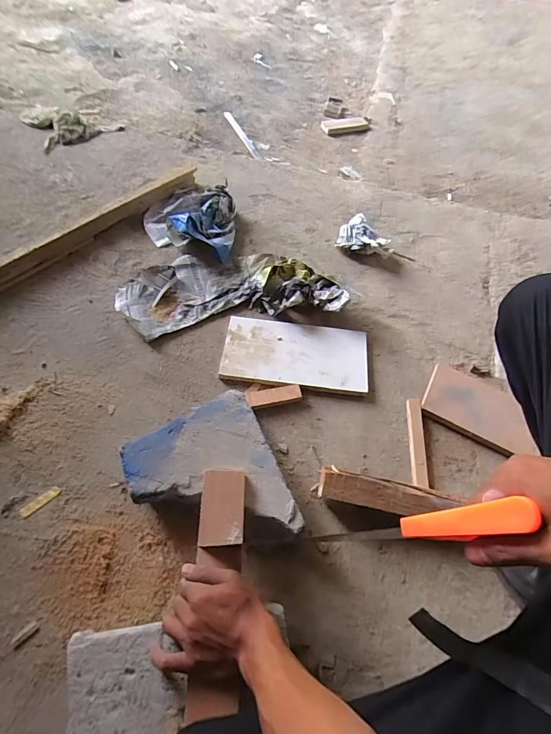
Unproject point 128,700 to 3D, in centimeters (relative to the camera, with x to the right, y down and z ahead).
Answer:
(-15.7, 35.8, 40.4)

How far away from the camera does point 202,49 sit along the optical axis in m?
1.39

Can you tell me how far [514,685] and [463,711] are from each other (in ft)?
0.14

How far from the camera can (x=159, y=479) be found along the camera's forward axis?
520 mm

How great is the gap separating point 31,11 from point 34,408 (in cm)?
166.1

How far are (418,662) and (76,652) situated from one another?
0.42 metres

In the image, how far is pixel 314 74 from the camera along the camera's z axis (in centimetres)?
138.2

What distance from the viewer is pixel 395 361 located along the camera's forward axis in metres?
0.74

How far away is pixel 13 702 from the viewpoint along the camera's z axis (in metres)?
0.45

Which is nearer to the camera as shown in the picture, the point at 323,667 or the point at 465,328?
the point at 323,667

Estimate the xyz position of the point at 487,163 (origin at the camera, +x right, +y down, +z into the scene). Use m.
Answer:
(0.671, -0.644, 1.190)

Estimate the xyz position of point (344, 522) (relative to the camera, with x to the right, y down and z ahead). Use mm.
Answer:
(107, 239, 579)

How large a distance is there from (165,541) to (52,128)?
3.579 feet

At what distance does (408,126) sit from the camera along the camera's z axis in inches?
49.91

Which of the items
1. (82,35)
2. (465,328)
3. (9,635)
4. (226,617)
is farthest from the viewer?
(82,35)

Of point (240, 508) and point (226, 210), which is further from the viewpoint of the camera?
point (226, 210)

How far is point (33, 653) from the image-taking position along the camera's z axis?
474mm

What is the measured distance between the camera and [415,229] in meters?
0.95

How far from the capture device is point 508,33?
187.8cm

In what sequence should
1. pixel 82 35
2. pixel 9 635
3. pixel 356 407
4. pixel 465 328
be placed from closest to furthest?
1. pixel 9 635
2. pixel 356 407
3. pixel 465 328
4. pixel 82 35

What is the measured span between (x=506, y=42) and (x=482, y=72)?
52.5cm

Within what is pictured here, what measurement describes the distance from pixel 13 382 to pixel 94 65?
4.014 feet

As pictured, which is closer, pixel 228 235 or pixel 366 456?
pixel 366 456
